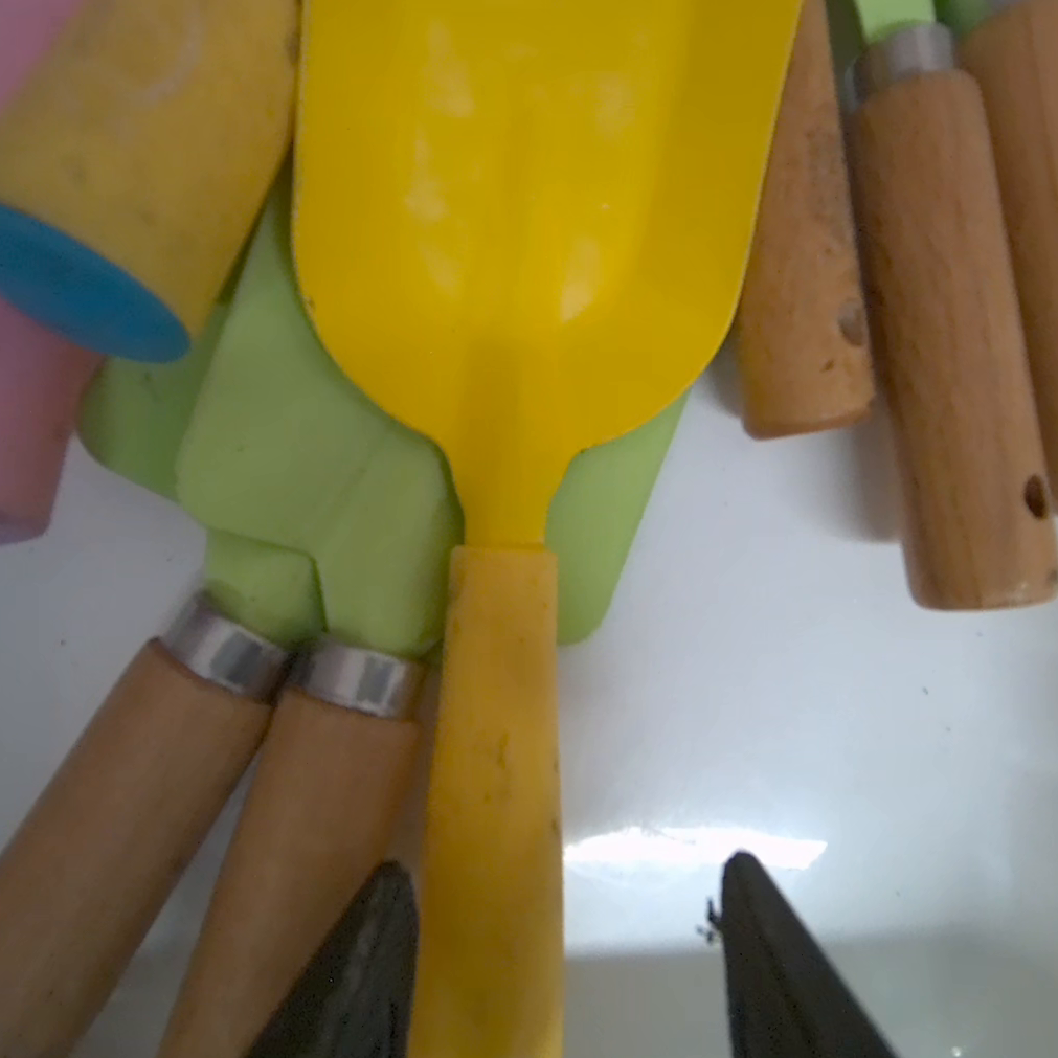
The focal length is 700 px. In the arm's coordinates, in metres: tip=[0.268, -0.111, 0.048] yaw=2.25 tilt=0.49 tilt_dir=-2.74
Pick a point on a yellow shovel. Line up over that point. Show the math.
Yellow shovel: pixel (536, 175)
Where the gripper would land: (568, 889)
Gap right in the picture ≈ -0.004 m
Gap up in the picture ≈ 0.091 m
Picture right, in the arm's axes = (cos(yaw), sin(yaw)) = (cos(2.25), sin(2.25)) = (-0.628, 0.778)
Picture up, in the arm's axes = (-sin(yaw), cos(yaw)) = (-0.778, -0.628)
Move = gap right · picture right + gap up · picture up = -0.004 · (-0.628, 0.778) + 0.091 · (-0.778, -0.628) = (-0.068, -0.060) m
New position = tip + move = (0.268, -0.111) + (-0.068, -0.060) = (0.200, -0.171) m
Distance to move = √((-0.068)² + (-0.060)²) = 0.091 m
Lined up before moving (within 0.02 m)? 0.091 ≥ 0.02, so no
